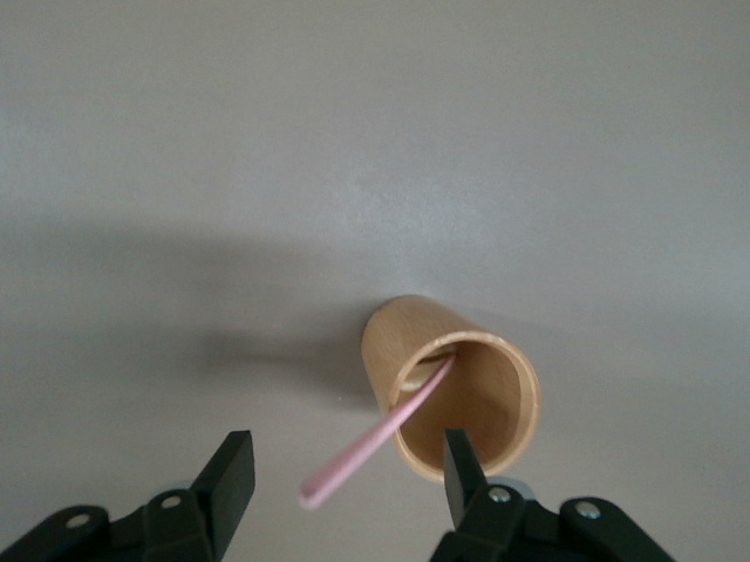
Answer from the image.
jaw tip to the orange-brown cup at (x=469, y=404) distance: 0.136 metres
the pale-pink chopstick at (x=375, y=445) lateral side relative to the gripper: Right
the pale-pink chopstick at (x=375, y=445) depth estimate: 0.193 metres
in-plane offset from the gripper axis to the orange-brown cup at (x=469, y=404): 0.068 metres right, 0.029 metres down
